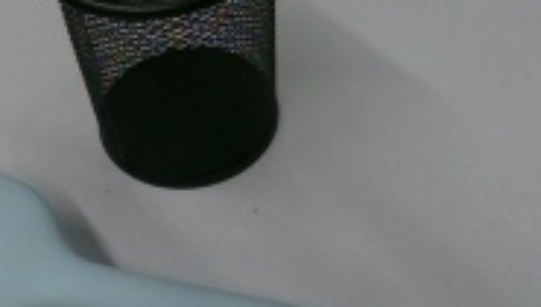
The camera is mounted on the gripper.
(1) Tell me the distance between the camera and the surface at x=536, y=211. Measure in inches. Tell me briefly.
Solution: The camera is 10.4 in from the surface at x=536, y=211.
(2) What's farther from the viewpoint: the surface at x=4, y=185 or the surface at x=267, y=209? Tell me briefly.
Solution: The surface at x=267, y=209 is farther.
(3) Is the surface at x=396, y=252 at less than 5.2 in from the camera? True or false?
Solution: False
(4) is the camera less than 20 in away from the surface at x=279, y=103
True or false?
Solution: True
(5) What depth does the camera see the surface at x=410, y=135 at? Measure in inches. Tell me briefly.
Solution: Looks like 11.4 in.
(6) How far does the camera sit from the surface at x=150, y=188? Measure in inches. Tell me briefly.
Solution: About 10.7 in.
